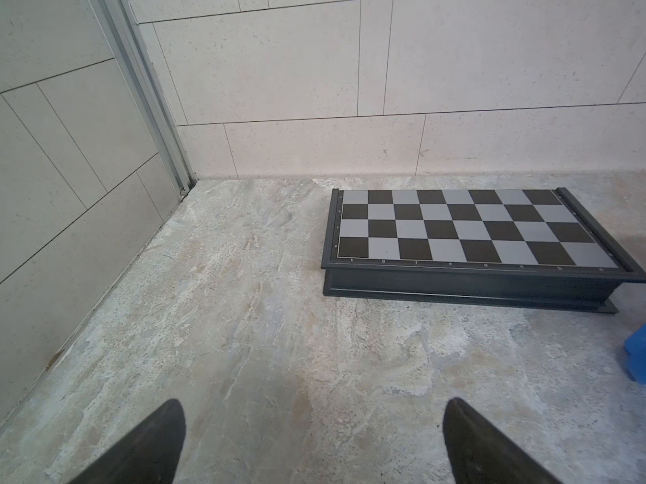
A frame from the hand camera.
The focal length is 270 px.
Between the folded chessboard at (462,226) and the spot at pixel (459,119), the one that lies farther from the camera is the spot at pixel (459,119).
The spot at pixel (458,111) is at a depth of 15 in.
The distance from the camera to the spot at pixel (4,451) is 7 in.
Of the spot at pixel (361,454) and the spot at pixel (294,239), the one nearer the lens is the spot at pixel (361,454).
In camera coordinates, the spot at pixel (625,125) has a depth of 15 in.
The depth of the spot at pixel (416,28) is 13 in.
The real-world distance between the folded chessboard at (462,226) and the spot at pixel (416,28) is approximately 9 in.
